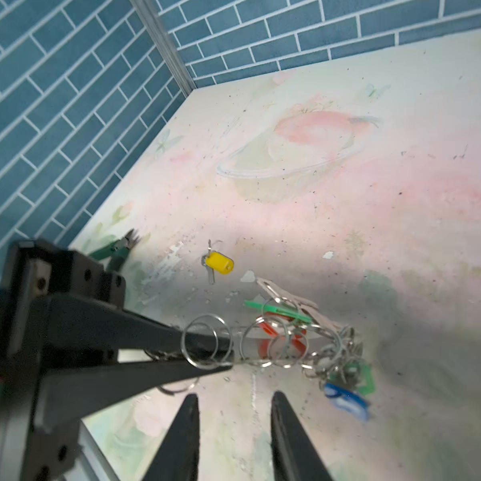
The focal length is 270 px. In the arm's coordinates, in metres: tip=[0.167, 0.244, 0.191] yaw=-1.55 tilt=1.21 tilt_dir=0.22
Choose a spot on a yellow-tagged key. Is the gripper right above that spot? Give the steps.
Yellow-tagged key: pixel (220, 263)
Spot straight below the gripper: (330, 453)
Error right in the image ≈ -0.098 m
Error up in the image ≈ 0.207 m
Image right, in the arm's axes = (cos(yaw), sin(yaw)) = (cos(-1.55), sin(-1.55)) = (0.021, -1.000)
Image up, in the arm's axes = (-sin(yaw), cos(yaw)) = (1.000, 0.021)
Move = error right × image right + error up × image up = -0.098 × (0.021, -1.000) + 0.207 × (1.000, 0.021) = (0.205, 0.102) m
New position = tip + move = (0.167, 0.244) + (0.205, 0.102) = (0.372, 0.346) m
Distance to move = √(0.205² + 0.102²) = 0.229 m
Lined up (within 0.02 m)? 0.229 ≥ 0.02, so no
